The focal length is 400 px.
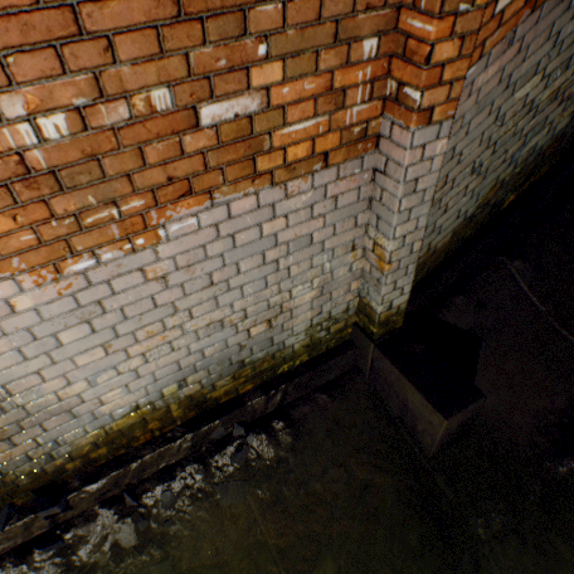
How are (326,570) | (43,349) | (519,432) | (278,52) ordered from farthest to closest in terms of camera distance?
(519,432) → (326,570) → (43,349) → (278,52)

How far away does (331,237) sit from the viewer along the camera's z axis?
240 cm

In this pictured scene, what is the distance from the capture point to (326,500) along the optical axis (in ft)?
9.35

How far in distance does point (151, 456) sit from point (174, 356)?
81 cm

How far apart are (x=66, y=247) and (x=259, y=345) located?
1413mm

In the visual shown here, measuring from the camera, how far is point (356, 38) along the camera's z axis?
167 centimetres

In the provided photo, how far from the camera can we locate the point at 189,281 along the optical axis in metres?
2.04

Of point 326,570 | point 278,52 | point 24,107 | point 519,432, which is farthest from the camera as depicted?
point 519,432

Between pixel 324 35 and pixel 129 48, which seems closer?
pixel 129 48

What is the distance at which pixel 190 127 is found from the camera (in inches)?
61.1

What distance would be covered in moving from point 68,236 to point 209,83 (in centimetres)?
81

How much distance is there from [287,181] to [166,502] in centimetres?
221

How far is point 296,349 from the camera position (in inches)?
116

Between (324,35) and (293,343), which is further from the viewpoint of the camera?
(293,343)

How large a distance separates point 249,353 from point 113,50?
1.88 meters

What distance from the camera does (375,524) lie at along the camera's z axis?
2774 mm

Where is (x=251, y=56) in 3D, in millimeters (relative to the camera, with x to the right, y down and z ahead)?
(-136, -856, 1492)

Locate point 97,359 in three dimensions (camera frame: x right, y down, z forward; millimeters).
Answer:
(-981, 374, 2037)

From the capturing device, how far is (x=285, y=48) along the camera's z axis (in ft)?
5.06

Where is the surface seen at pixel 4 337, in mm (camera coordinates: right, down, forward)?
(-1228, 222, 1694)

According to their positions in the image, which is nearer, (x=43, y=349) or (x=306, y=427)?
(x=43, y=349)

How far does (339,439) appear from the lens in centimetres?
305

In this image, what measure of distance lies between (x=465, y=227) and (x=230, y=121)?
218 cm
